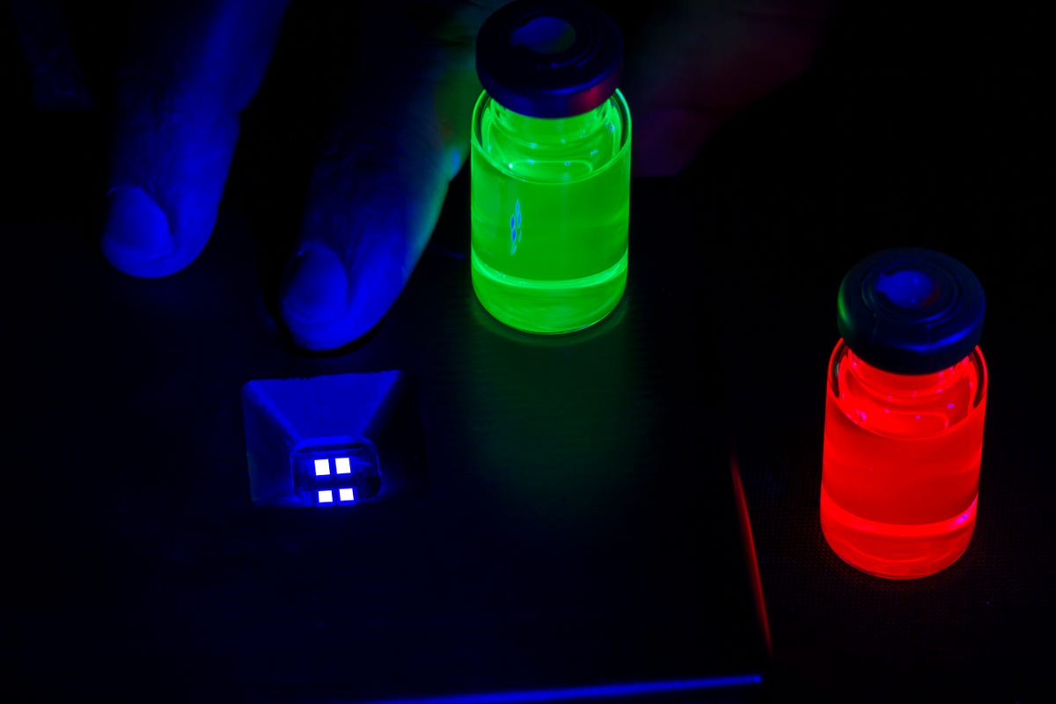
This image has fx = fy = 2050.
For the dark blue vial cap at pixel 910,311, the width is 0.020m.
The physical length of the vial shoulder at pixel 906,395 comes to roughly 0.023m.
Taking the glass vial at pixel 903,414 and the vial base at pixel 896,541 at their real sizes, the bigger is the glass vial.
Seen from the camera, the vial shoulder at pixel 906,395 lies at a depth of 0.295m.
Relative to the camera, the glass vial at pixel 903,414 sits at a depth of 0.297m.
Edge to edge, the glass vial at pixel 903,414 spans 0.023m.
